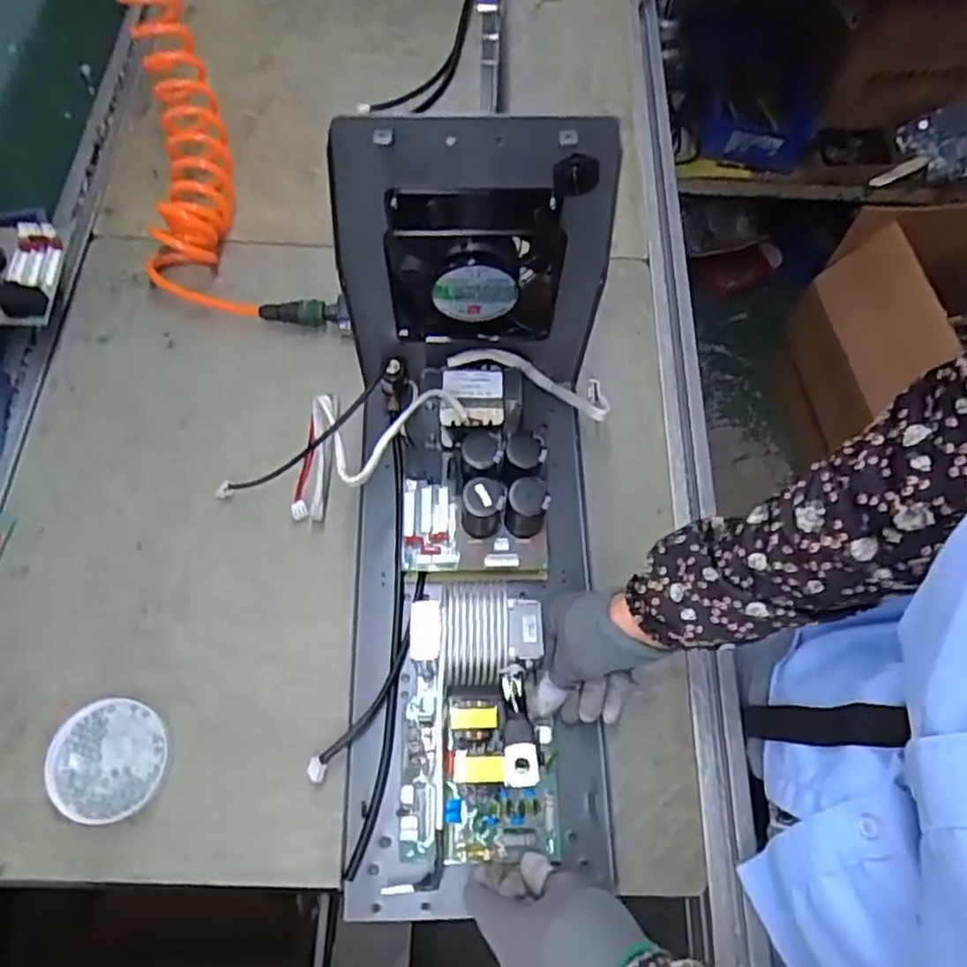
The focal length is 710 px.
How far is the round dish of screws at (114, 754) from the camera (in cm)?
54.5
